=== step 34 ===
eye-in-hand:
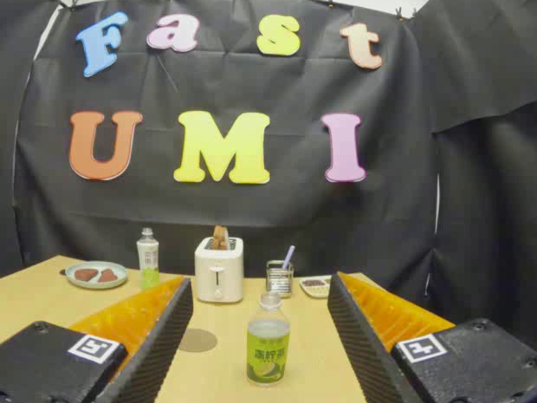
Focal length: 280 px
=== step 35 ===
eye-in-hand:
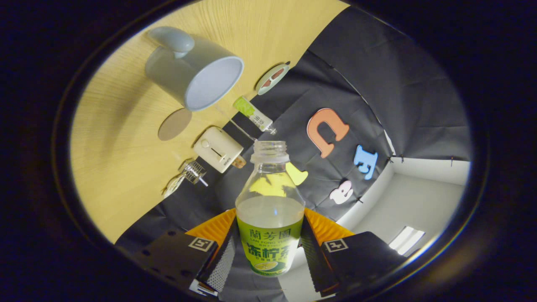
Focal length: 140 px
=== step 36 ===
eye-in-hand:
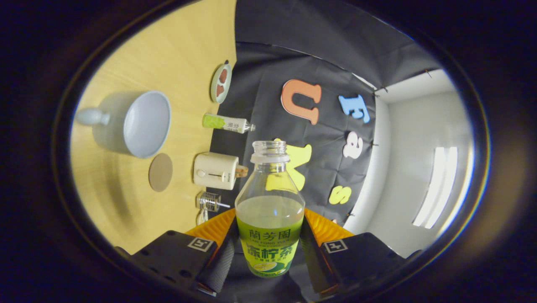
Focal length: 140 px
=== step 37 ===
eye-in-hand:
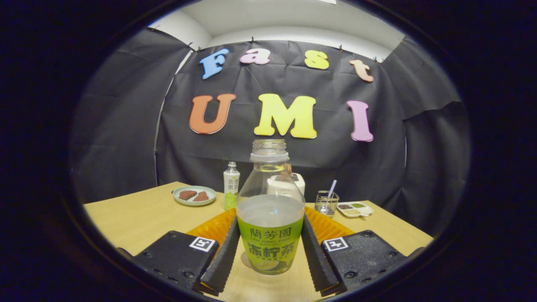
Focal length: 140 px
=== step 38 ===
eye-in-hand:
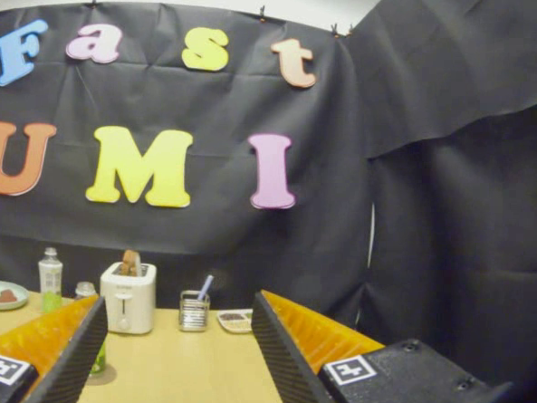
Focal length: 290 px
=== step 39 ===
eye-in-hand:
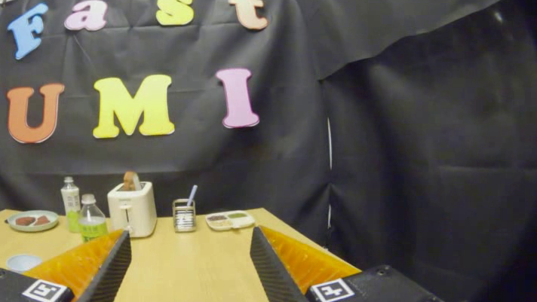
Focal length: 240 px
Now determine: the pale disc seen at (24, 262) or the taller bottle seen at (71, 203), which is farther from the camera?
Looking at the pale disc seen at (24, 262) and the taller bottle seen at (71, 203), the one further back is the taller bottle.

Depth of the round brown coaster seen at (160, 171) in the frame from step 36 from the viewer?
By my estimate, the round brown coaster seen at (160, 171) in the frame from step 36 is 26.5 cm from the camera.

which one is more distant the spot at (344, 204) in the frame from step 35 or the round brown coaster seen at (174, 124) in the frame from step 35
Comparing how far the spot at (344, 204) in the frame from step 35 and the round brown coaster seen at (174, 124) in the frame from step 35 are from the camera, the farther is the spot at (344, 204) in the frame from step 35.

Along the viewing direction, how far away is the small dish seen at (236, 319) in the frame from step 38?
The z-distance from the camera to the small dish seen at (236, 319) in the frame from step 38 is 74.1 cm.

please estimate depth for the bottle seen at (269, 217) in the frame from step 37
Seen from the camera, the bottle seen at (269, 217) in the frame from step 37 lies at a depth of 8.9 cm.

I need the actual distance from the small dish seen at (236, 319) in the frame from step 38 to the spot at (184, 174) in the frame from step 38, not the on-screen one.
A string stretched from the small dish seen at (236, 319) in the frame from step 38 to the spot at (184, 174) in the frame from step 38 would measure 56.1 cm.

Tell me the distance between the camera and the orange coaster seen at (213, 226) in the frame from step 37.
By my estimate, the orange coaster seen at (213, 226) in the frame from step 37 is 8.9 cm from the camera.

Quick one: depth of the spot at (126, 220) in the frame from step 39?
Relative to the camera, the spot at (126, 220) in the frame from step 39 sits at a depth of 58.7 cm.

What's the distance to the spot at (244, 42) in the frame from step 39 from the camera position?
The estimated depth of the spot at (244, 42) in the frame from step 39 from the camera is 107.9 cm.

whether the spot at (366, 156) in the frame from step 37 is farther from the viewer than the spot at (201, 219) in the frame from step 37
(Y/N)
Y.

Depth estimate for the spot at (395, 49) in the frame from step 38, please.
The scene depth at the spot at (395, 49) in the frame from step 38 is 91.1 cm.

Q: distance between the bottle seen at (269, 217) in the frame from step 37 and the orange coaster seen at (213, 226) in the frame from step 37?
The Euclidean distance from the bottle seen at (269, 217) in the frame from step 37 to the orange coaster seen at (213, 226) in the frame from step 37 measures 5.0 cm.

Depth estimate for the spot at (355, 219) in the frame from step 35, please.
The spot at (355, 219) in the frame from step 35 appears at a camera distance of 126.3 cm.

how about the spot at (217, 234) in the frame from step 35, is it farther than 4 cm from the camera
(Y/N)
Y.

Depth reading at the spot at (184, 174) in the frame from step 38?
The estimated depth of the spot at (184, 174) in the frame from step 38 from the camera is 94.8 cm.

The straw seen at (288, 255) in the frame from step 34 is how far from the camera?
Looking through the camera, the straw seen at (288, 255) in the frame from step 34 is about 84.1 cm away.

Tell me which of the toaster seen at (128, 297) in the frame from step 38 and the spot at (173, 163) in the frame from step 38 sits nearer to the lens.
Between the spot at (173, 163) in the frame from step 38 and the toaster seen at (128, 297) in the frame from step 38, the nearer to the camera turns out to be the toaster seen at (128, 297) in the frame from step 38.

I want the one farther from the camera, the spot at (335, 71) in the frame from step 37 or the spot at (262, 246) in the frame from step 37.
Of the spot at (335, 71) in the frame from step 37 and the spot at (262, 246) in the frame from step 37, the camera is farther from the spot at (335, 71) in the frame from step 37.

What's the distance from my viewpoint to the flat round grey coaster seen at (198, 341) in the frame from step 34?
Measured from the camera, the flat round grey coaster seen at (198, 341) in the frame from step 34 is 47.4 cm away.

